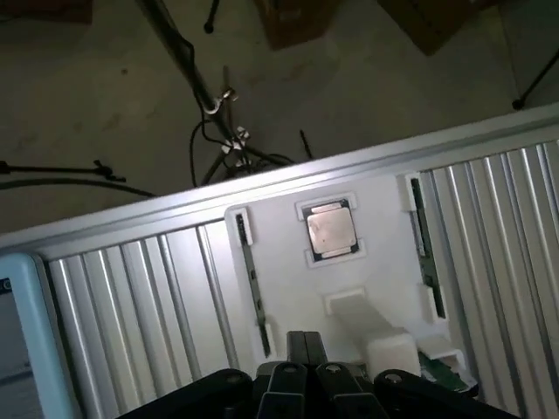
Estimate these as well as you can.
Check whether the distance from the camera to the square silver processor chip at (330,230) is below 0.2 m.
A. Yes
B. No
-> B. No
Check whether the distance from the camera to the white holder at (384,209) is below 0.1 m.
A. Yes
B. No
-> B. No
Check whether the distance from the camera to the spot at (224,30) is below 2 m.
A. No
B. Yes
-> B. Yes
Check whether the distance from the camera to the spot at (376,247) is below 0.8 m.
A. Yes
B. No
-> A. Yes
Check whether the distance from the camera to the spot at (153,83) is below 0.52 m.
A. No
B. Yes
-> A. No
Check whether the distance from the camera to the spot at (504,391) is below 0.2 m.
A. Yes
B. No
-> B. No
